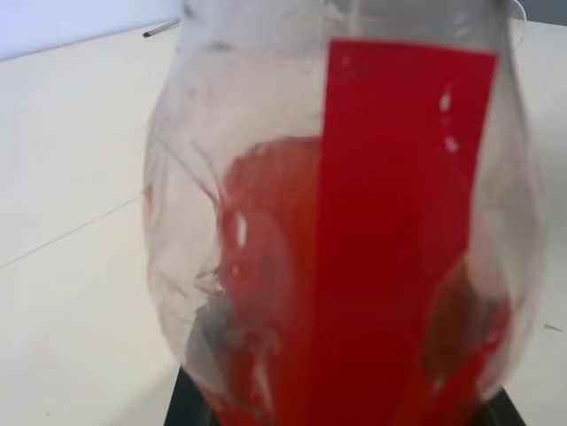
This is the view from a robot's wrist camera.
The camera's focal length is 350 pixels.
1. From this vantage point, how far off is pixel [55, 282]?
7.1 inches.
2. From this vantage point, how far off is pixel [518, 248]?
7.7 inches.
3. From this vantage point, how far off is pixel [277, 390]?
3.0 inches.
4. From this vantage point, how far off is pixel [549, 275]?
7.5 inches.
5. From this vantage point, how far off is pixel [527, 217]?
8.3 inches.
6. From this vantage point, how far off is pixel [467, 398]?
2.8 inches.
